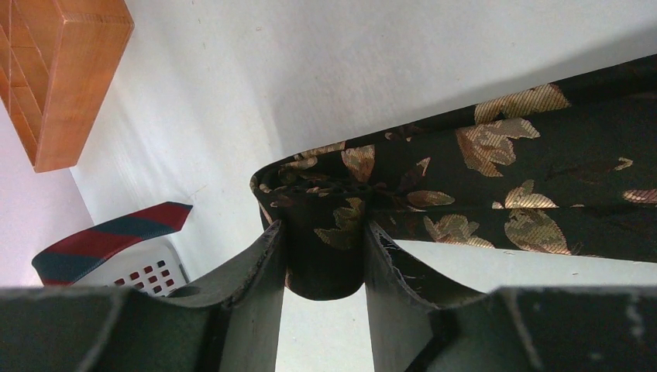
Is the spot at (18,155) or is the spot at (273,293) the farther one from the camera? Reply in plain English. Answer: The spot at (18,155) lies farther out.
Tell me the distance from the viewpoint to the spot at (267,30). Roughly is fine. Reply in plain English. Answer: Depth: 18 centimeters.
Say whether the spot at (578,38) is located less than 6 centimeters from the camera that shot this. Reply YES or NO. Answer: NO
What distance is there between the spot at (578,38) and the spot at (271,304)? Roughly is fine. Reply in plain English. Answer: They're about 12 centimeters apart.
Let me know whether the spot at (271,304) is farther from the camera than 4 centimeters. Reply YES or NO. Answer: YES
